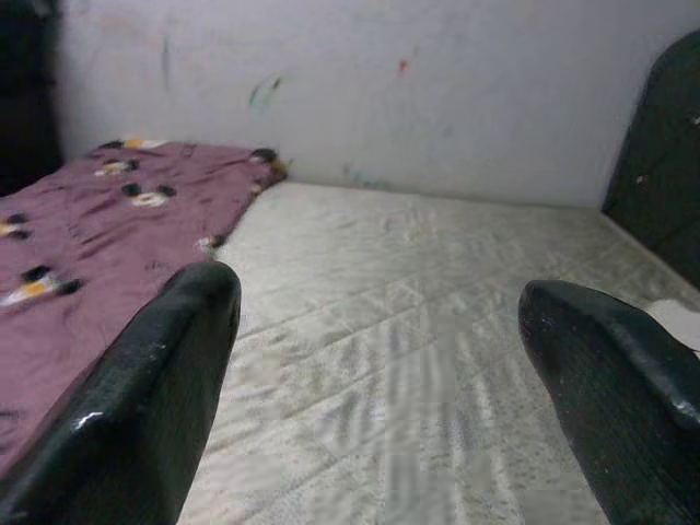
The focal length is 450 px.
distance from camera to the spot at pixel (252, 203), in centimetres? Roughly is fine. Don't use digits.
One hundred twenty-eight centimetres.
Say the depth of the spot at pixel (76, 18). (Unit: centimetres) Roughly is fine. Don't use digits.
One hundred thirty-three centimetres.
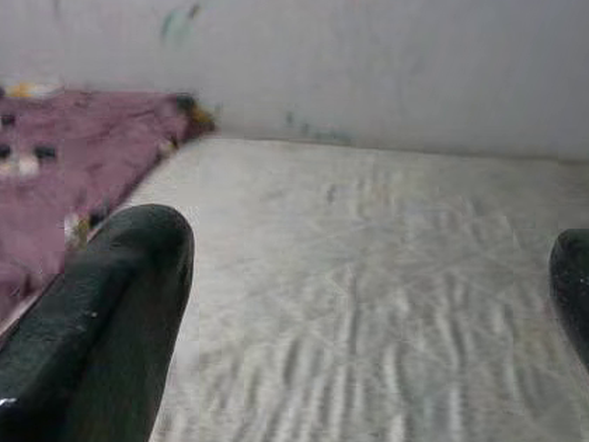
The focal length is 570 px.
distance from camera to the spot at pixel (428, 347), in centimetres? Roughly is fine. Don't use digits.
Seventy-five centimetres.
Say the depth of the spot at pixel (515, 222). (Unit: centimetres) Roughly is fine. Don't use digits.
One hundred seven centimetres.
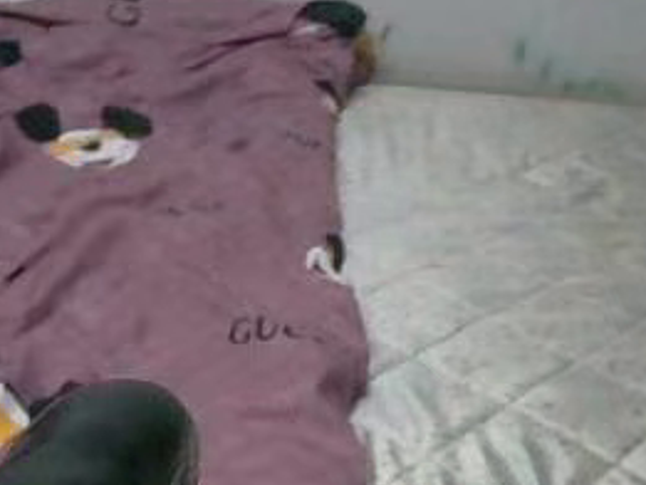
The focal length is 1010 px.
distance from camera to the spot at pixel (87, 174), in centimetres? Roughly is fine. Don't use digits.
One hundred one centimetres.
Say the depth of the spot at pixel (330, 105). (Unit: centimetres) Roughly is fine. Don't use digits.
One hundred twenty-four centimetres.
